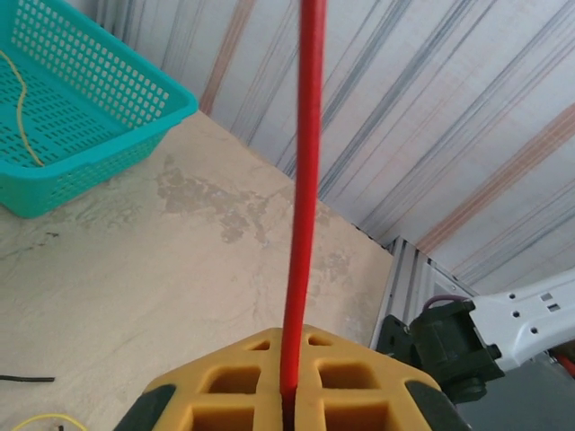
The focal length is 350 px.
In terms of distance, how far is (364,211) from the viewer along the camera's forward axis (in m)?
0.696

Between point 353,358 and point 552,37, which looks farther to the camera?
point 552,37

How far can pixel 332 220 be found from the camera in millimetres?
623

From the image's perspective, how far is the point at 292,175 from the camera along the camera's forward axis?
2.382ft

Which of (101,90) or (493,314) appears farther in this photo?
(101,90)

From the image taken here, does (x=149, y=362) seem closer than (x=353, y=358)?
No

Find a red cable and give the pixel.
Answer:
(301, 180)

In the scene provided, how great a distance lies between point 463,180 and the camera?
1.960 feet

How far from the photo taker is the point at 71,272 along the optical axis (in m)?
0.347

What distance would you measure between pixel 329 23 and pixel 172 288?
0.473 meters

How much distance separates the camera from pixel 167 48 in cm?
70.0

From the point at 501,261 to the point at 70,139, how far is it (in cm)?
72.8

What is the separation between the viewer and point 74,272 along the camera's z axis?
0.349 meters

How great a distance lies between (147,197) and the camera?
0.457m

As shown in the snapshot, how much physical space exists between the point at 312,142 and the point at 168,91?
473 millimetres

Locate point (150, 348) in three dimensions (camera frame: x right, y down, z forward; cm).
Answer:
(-12.9, 13.1, 33.6)

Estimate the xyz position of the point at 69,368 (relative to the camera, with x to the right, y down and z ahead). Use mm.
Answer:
(-182, 132, 294)

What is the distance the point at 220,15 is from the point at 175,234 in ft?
1.403
